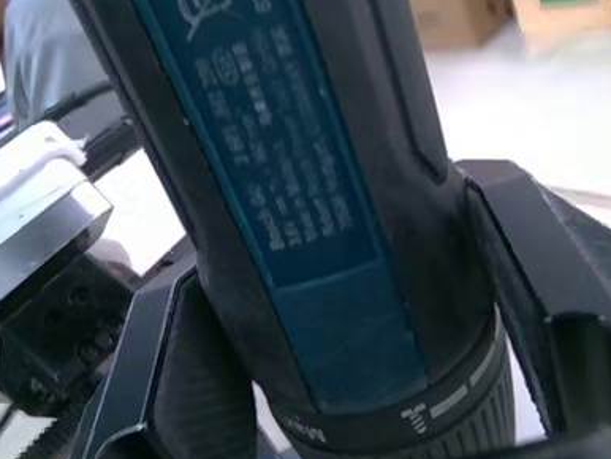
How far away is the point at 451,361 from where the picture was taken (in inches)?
3.04

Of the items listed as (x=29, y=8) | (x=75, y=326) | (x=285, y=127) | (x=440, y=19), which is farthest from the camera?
(x=29, y=8)

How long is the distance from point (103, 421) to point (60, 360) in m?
0.115

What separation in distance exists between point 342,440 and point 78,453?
3.3 centimetres

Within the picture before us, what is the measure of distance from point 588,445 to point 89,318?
0.148 m

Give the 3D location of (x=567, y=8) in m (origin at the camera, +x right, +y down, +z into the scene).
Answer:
(0.176, -0.148, 0.410)

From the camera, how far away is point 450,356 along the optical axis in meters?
0.077

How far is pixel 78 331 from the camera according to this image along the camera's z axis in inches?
6.68

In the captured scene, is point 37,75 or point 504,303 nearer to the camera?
point 504,303

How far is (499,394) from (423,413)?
14 millimetres

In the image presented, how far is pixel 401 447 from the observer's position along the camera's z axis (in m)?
0.081

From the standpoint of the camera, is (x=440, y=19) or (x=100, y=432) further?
(x=440, y=19)

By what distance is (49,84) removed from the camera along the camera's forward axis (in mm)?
901

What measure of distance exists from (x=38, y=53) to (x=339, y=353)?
94.1cm

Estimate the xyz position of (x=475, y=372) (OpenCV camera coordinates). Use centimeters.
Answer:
(2.2, 1.8, 8.0)

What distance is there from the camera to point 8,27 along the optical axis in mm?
897

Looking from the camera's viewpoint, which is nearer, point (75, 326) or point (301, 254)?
point (301, 254)

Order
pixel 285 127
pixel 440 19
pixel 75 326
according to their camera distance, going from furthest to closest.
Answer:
pixel 440 19
pixel 75 326
pixel 285 127

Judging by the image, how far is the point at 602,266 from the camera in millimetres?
62

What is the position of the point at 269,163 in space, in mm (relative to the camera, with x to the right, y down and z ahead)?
(-4, -7, 62)

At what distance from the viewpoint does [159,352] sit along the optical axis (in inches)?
2.64

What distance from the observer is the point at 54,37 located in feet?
2.914
